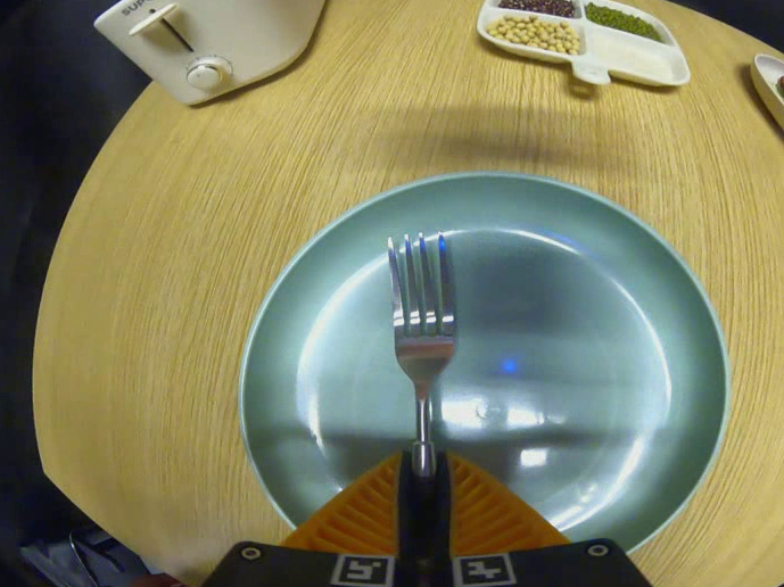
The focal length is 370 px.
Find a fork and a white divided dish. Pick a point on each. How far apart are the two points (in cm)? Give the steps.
Fork: at (423, 302), depth ≈ 16.5 cm
White divided dish: at (621, 55), depth ≈ 17.9 cm
Gap across the image ≈ 25.2 cm
Depth gap = 17.9 − 16.5 = 1.4 cm
Total distance = √(gap across the image² + depth gap²) = √(25.2² + 1.4²) = 25.2 cm
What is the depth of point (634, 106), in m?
0.184
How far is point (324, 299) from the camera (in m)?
0.172
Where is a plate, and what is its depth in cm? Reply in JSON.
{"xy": [580, 393], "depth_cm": 15.5}
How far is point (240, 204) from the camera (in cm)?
20.8
